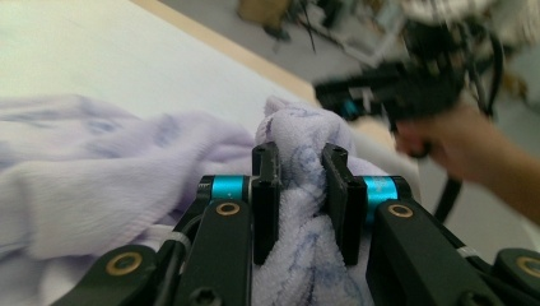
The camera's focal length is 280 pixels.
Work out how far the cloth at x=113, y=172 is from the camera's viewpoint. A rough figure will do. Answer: Approximately 13 cm.
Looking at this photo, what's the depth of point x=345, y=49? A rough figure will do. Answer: 309 cm, roughly.
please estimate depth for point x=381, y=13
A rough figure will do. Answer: Estimated at 385 cm.
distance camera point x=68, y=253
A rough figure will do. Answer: 12 cm, roughly.
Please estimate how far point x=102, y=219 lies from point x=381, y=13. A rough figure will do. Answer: ~452 cm
